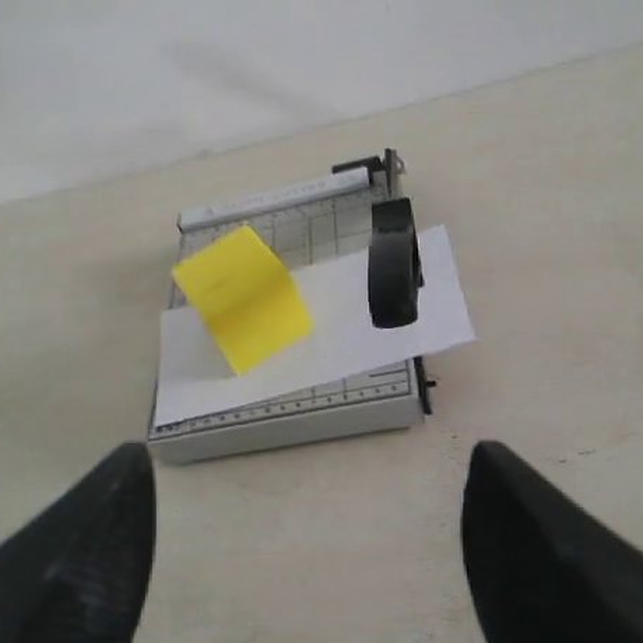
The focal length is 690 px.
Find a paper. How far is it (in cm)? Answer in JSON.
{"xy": [236, 283], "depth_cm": 42.3}
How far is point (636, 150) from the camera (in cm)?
53.1
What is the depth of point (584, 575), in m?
0.078
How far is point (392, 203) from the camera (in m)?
0.334
